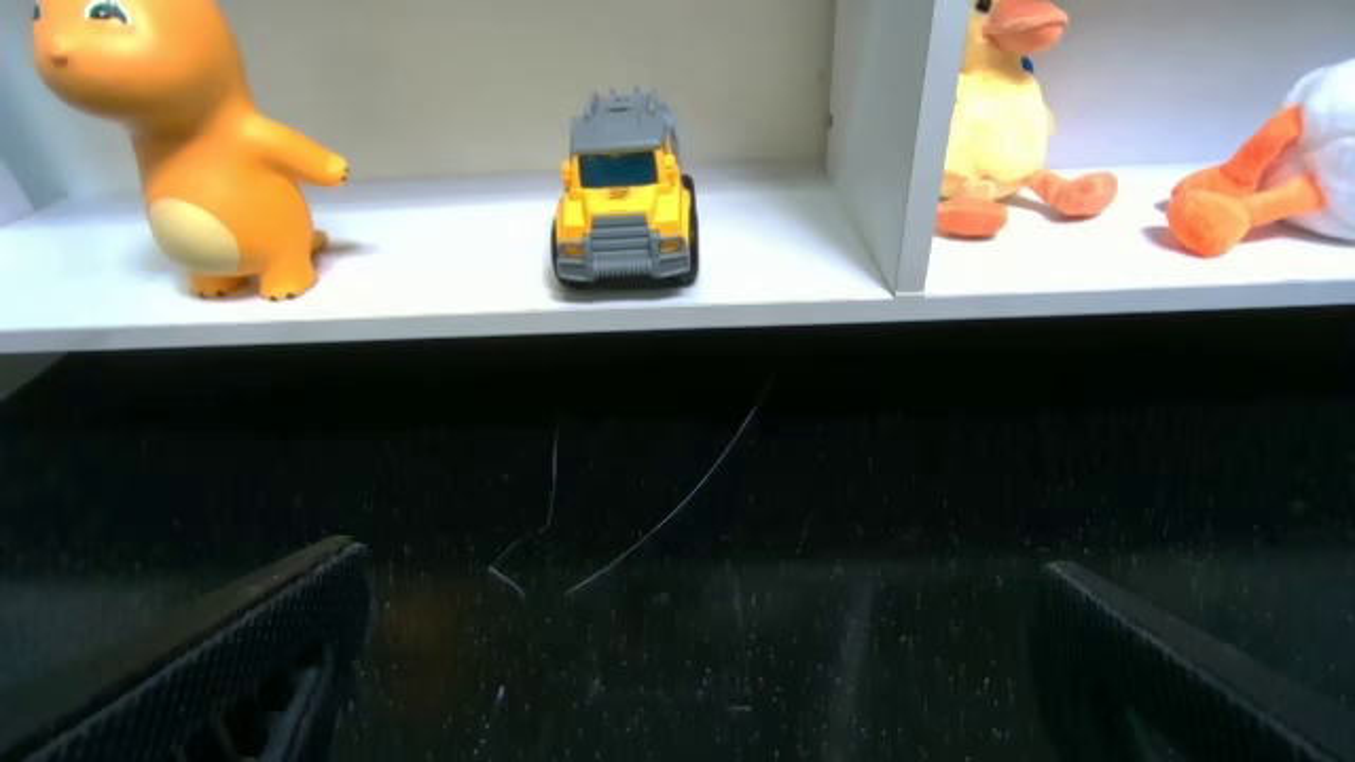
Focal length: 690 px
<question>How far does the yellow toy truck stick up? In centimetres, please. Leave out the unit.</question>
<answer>6.8</answer>
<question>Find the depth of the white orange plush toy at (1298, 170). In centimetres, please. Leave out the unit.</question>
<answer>29.1</answer>
